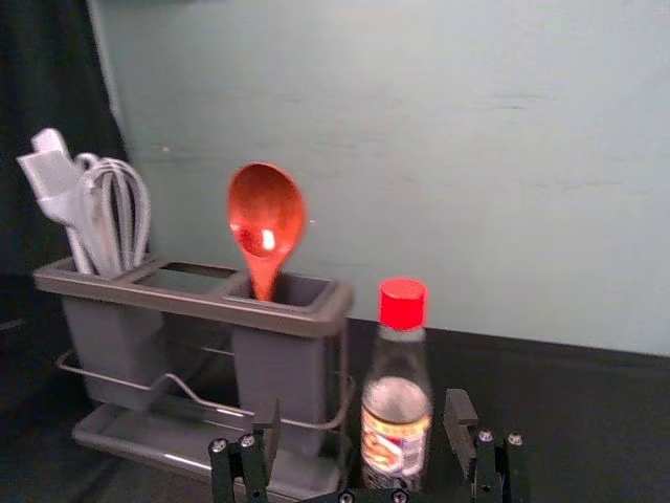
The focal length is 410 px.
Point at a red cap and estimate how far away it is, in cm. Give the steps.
Location: (403, 296)
Opposite edges: (403, 278), (403, 329)
Span in pixels = 329 - 278 = 51 px
True span: about 3.3 cm
Distance from the camera = focal length * true span / span in pixels = 410 * 3.3 / 51 = 26.5 cm
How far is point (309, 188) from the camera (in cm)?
82.1
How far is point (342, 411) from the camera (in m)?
0.28
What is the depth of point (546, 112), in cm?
67.1
